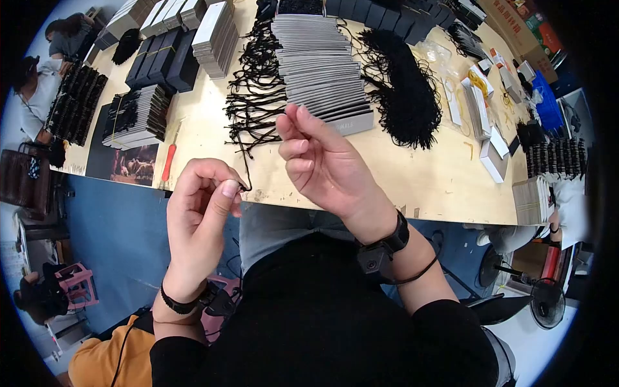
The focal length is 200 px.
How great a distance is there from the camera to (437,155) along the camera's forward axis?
0.321 m

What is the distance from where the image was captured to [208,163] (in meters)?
0.142

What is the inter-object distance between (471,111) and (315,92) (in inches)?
15.41

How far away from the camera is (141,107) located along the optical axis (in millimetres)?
217

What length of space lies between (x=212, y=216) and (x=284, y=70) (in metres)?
0.264

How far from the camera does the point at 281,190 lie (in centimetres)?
29.5

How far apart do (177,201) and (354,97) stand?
28.2 cm

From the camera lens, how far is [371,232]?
214 mm

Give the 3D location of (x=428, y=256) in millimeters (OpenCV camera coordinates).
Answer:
(194, 101, 268)

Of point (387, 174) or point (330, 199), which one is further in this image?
point (387, 174)

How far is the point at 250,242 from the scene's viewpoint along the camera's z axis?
43.2 centimetres

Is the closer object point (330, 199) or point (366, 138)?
point (330, 199)

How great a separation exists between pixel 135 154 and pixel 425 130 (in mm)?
564

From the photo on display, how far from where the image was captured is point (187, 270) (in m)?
0.142

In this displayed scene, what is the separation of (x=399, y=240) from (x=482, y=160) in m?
0.350

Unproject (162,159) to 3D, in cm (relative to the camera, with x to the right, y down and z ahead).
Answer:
(-26.0, -6.0, 27.9)

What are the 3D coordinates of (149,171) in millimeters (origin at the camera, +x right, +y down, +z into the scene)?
(-294, -41, 277)

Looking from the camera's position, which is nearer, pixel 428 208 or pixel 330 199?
pixel 330 199

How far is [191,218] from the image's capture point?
0.471ft

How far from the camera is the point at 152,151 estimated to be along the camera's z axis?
0.279 meters

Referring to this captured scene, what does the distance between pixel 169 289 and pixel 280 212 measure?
29.5cm
